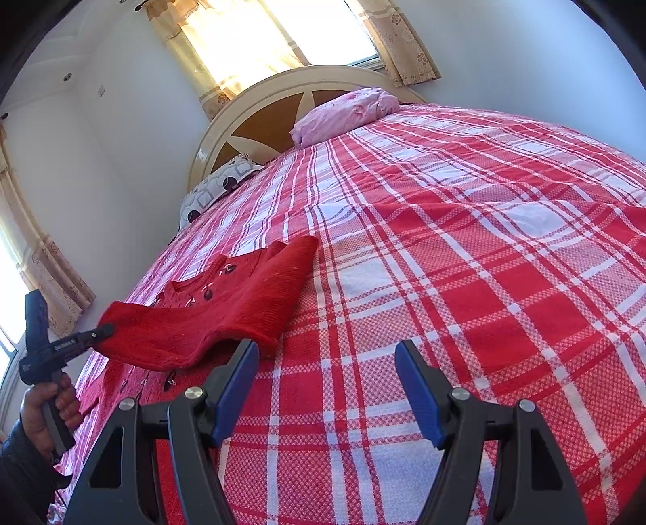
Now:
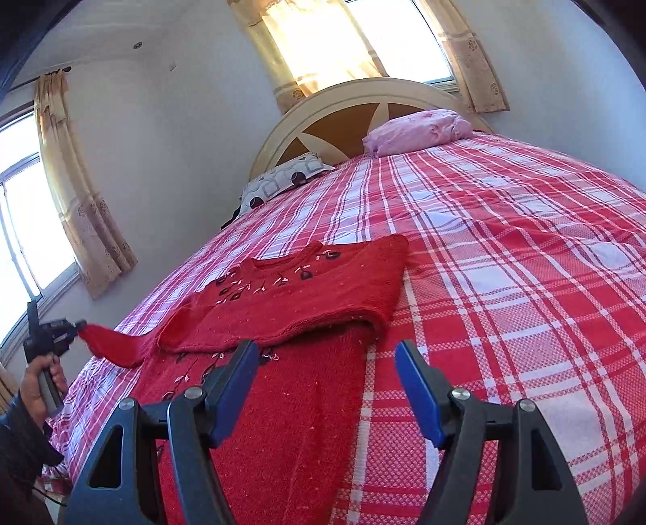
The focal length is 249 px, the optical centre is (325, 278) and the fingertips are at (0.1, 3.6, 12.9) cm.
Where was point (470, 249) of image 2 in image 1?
[354, 241]
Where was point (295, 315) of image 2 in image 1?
[199, 338]
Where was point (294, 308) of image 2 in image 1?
[199, 331]
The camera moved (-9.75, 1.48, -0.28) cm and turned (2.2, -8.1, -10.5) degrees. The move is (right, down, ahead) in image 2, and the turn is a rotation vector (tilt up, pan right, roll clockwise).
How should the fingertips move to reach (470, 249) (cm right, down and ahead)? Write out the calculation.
Same point in image 1: (354, 241)
Lens distortion: too large to triangulate
Depth ≈ 25.5 cm
Right of the camera ≈ 16.9 cm
Down from the camera ≈ -3.4 cm
Offset = (right, down, depth) - fingertips = (16.9, -3.4, 25.5) - (0.1, 3.6, 12.9) = (16.8, -7.0, 12.6) cm
Between the fingers? no
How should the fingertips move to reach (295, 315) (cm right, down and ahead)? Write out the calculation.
Same point in image 1: (199, 338)
Lens distortion: too large to triangulate
Depth ≈ 25.4 cm
Right of the camera = (x - centre x) · depth / focal length = (295 - 325) · 25.4 / 249 = -3.1 cm
Down from the camera = (y - centre y) · depth / focal length = (315 - 278) · 25.4 / 249 = 3.8 cm
Offset = (right, down, depth) - fingertips = (-3.1, 3.8, 25.4) - (0.1, 3.6, 12.9) = (-3.2, 0.2, 12.5) cm
Between the fingers? no
